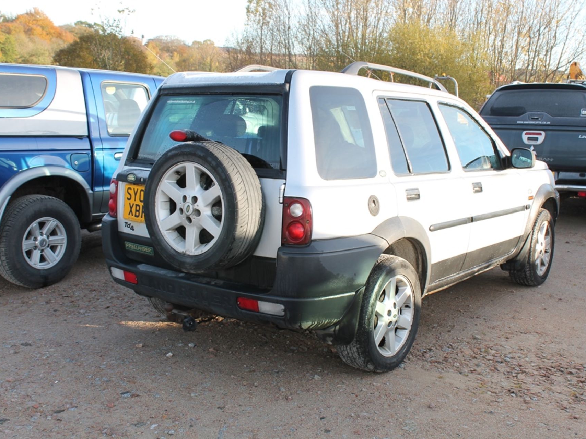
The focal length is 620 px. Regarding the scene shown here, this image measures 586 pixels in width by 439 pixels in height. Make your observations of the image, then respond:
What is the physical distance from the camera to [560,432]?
10.4ft

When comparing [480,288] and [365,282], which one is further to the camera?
[480,288]

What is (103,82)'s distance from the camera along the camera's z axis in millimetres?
6152

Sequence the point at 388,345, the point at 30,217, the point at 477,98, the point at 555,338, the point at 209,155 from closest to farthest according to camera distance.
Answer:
the point at 209,155, the point at 388,345, the point at 555,338, the point at 30,217, the point at 477,98

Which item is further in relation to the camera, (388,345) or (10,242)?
(10,242)

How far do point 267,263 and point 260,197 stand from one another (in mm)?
368

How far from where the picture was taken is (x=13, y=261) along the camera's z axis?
209 inches

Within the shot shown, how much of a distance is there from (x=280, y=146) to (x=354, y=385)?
4.90 ft

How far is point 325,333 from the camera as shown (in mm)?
3529

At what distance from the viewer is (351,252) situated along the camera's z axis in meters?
3.37

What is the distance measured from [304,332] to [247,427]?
2.30 ft

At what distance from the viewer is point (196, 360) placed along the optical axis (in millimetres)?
3986

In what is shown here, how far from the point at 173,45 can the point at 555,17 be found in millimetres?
39502

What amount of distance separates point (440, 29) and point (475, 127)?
20.6m

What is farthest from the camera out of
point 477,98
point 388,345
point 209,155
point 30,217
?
point 477,98

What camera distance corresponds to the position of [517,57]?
84.3 ft

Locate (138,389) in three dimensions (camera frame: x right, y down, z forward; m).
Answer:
(-0.89, 0.98, 3.55)

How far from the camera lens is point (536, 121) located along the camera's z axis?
28.5 feet

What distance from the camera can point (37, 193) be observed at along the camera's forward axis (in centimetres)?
578

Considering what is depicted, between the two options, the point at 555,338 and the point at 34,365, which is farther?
the point at 555,338

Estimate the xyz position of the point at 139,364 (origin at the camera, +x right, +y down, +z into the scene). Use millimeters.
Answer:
(-972, 919, 3895)

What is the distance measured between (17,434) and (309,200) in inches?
73.3

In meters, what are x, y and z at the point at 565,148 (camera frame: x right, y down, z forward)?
(3.78, -0.99, 8.54)
